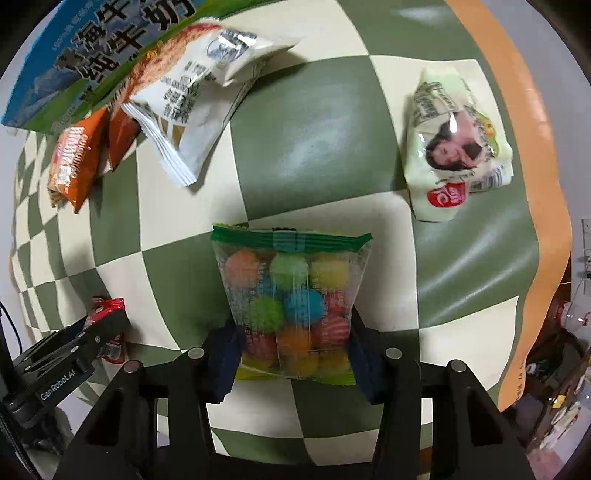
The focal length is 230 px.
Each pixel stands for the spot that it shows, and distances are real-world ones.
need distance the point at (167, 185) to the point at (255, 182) 5.2 centimeters.
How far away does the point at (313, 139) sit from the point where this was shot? 9.3 centimeters.
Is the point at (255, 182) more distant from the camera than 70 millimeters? Yes.
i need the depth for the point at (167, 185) 10.8 centimeters.
